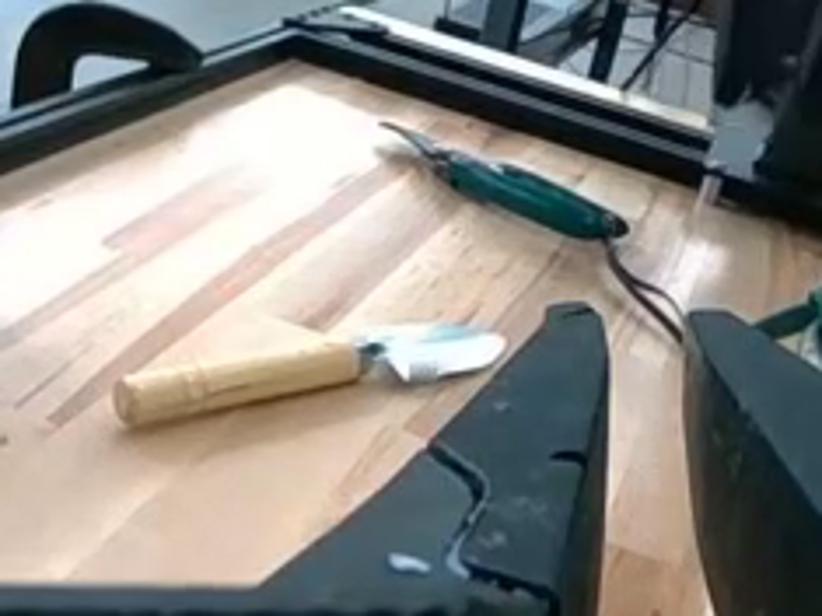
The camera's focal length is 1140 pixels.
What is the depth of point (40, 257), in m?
0.480
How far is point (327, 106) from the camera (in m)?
0.766
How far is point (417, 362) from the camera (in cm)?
45.9
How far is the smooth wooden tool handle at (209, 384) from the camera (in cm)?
42.1
